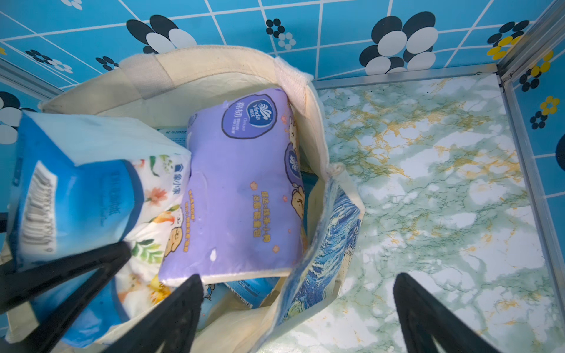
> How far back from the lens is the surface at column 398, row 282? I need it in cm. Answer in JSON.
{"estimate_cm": 8.9}
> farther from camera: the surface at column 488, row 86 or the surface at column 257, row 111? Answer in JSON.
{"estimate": "surface at column 488, row 86"}
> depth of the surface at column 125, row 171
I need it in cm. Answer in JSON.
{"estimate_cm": 12.1}
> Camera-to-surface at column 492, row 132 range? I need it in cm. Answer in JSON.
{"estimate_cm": 38.2}
